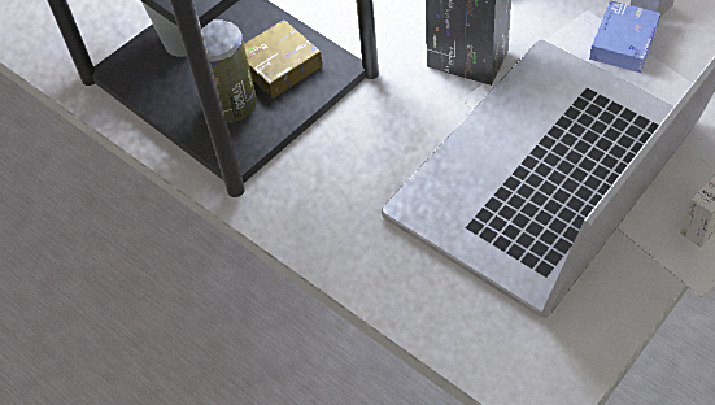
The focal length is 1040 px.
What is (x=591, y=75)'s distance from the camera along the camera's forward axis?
1.314 metres

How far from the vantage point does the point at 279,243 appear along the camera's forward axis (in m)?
1.221

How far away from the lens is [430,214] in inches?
47.70

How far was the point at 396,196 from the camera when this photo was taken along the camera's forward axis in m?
1.230

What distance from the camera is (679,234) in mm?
1185

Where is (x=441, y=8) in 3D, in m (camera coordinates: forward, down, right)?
(1.257, -0.236, 0.102)

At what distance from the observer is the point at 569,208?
1.202m

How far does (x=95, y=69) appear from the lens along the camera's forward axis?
54.22 inches

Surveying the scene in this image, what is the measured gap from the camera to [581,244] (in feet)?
3.206

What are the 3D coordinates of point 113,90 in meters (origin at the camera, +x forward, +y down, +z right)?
(1.354, -0.144, -0.312)

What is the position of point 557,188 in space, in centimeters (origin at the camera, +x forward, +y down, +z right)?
(121.9, -1.6, 23.5)

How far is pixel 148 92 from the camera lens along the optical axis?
134.7 cm
